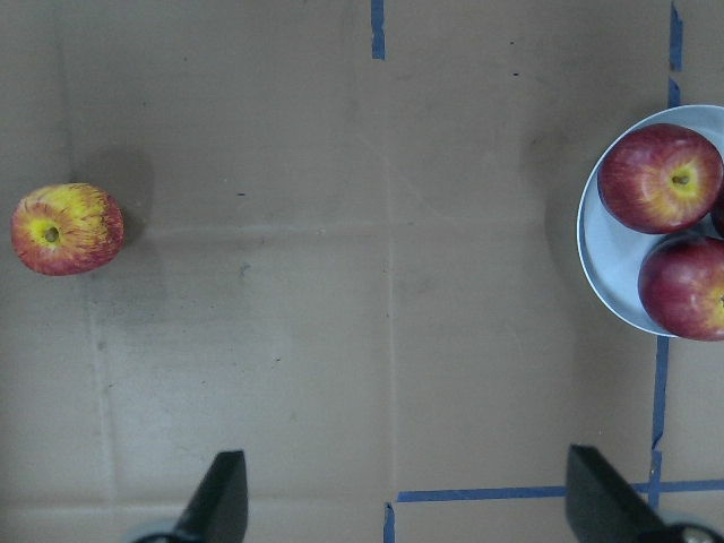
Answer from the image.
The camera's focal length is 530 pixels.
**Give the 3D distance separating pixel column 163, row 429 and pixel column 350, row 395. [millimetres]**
164 mm

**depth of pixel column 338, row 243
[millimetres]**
433 mm

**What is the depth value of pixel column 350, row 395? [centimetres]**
45 cm

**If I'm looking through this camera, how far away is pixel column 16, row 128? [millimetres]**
418 mm

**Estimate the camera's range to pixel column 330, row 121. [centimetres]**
42 cm

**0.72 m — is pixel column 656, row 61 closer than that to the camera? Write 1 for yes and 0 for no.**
1

